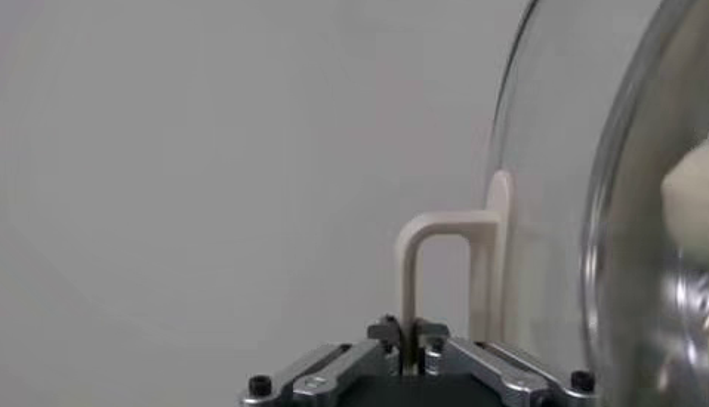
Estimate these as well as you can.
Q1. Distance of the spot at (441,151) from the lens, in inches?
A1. about 20.2 inches

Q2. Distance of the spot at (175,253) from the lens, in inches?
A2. about 21.0 inches

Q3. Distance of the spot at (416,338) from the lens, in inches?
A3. about 8.8 inches

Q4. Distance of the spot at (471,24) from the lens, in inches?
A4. about 19.9 inches

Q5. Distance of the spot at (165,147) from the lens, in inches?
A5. about 20.7 inches

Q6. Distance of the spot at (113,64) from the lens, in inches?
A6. about 20.5 inches

